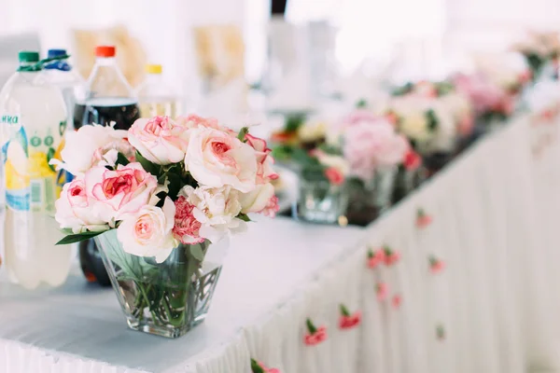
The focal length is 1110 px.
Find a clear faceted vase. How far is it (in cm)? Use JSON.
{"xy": [161, 286], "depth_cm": 131.9}
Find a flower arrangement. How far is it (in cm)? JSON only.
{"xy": [163, 197], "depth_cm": 127.9}
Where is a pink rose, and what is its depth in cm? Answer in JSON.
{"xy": [119, 189], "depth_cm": 123.7}
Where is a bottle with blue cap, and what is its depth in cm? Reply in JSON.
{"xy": [64, 79], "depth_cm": 151.7}
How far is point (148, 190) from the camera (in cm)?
123.8
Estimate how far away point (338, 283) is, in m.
1.620
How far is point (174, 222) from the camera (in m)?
1.254
